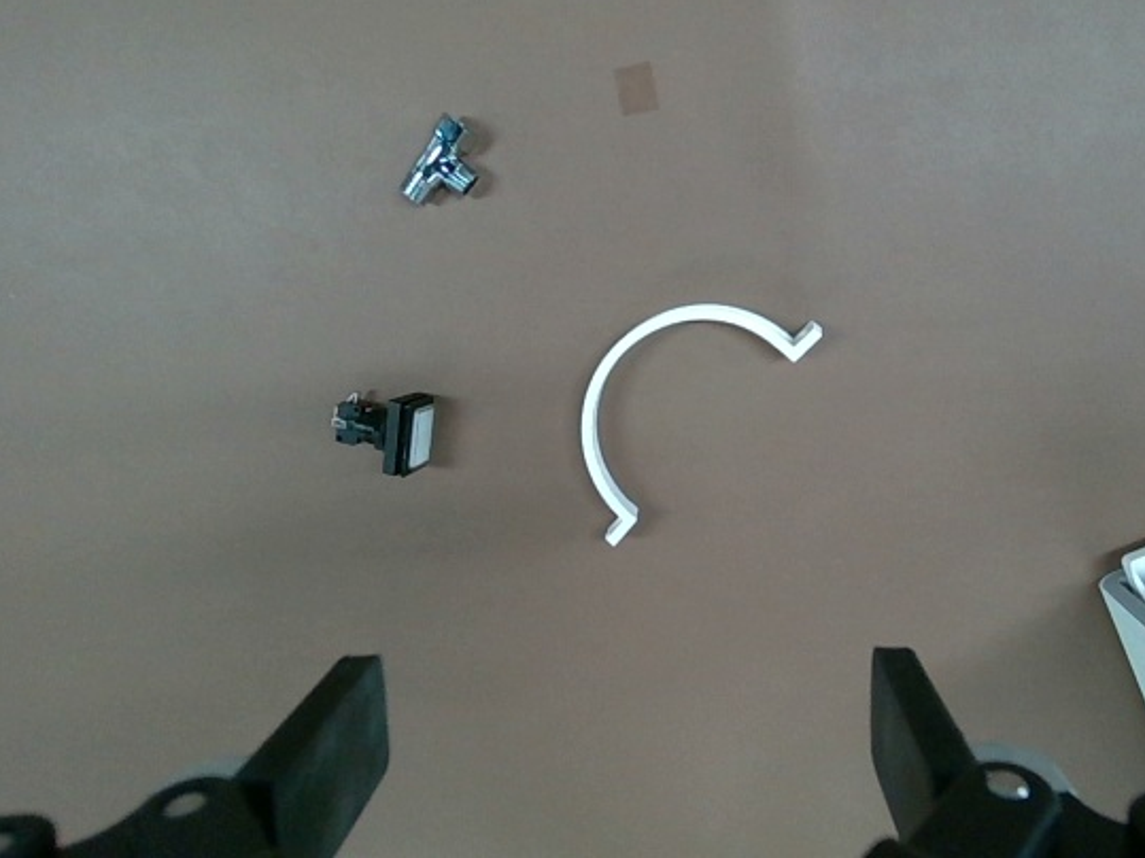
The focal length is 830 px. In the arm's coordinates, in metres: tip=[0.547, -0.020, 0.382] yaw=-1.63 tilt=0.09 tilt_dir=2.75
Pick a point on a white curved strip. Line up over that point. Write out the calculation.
White curved strip: at (689, 315)
Going straight down, the gripper lands at: (685, 352)
Error right in the image ≈ 0.004 m
Error up in the image ≈ 0.025 m
Image right, in the arm's axes = (cos(yaw), sin(yaw)) = (cos(-1.63), sin(-1.63)) = (-0.059, -0.998)
Image up, in the arm's axes = (-sin(yaw), cos(yaw)) = (0.998, -0.059)
Move = error right × image right + error up × image up = 0.004 × (-0.059, -0.998) + 0.025 × (0.998, -0.059) = (0.025, -0.005) m
Target = tip + move = (0.547, -0.020) + (0.025, -0.005) = (0.572, -0.025) m
Length of the move = √(0.025² + (-0.005)²) = 0.025 m
Lined up to begin with (within 0.02 m)? 0.025 ≥ 0.02, so no
